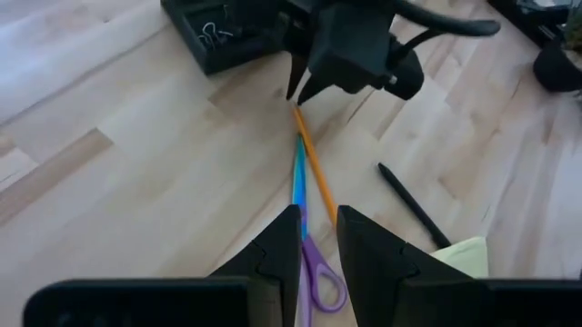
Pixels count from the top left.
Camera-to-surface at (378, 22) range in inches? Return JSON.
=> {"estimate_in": 8.4}
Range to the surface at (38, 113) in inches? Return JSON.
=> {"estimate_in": 10.0}
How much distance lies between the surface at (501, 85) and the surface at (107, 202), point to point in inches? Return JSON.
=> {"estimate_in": 22.5}
